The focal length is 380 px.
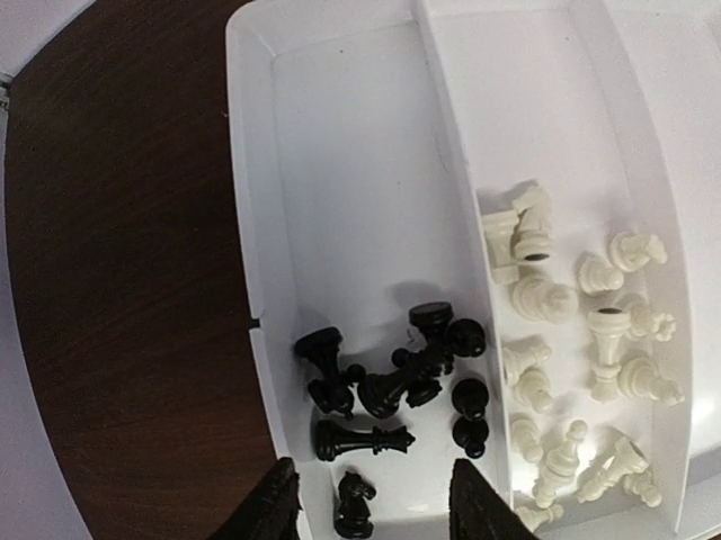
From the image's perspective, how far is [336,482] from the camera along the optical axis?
16.0cm

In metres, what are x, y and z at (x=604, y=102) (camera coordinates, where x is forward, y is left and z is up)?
(0.139, -0.108, 0.082)

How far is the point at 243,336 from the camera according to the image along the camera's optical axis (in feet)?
0.567

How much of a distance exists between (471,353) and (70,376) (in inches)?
9.93

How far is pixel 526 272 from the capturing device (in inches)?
5.69

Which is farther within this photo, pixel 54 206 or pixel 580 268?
pixel 54 206

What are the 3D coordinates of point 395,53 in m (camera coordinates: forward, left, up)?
(0.156, -0.012, 0.107)

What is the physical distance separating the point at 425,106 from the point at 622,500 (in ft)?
0.690

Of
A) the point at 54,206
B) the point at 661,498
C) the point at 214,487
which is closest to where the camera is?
the point at 661,498

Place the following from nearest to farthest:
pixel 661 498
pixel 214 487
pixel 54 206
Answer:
pixel 661 498, pixel 214 487, pixel 54 206

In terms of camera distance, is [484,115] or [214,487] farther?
[214,487]

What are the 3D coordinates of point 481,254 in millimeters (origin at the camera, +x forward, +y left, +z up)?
(131, -39, 9)

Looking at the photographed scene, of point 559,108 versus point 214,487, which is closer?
point 559,108

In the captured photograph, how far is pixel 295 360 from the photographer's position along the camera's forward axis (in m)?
0.150

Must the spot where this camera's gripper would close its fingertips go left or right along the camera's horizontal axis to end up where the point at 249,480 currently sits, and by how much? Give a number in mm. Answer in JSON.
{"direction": "left", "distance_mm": 65}

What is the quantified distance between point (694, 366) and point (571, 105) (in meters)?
0.124

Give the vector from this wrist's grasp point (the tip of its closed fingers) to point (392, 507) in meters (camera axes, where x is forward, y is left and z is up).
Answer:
(0.064, -0.009, -0.054)

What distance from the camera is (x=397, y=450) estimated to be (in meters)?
0.149

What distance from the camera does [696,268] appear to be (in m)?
0.134

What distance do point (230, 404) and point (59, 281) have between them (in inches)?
6.12

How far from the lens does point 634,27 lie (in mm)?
135

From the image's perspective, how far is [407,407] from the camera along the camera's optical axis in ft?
0.511

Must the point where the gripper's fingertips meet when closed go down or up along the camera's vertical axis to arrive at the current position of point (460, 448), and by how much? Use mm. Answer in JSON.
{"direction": "down", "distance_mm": 21}

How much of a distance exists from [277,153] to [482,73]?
10.1 centimetres

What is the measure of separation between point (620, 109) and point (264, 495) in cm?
19.0

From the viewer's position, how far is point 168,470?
0.601 ft

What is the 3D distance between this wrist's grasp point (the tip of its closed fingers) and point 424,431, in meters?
0.067
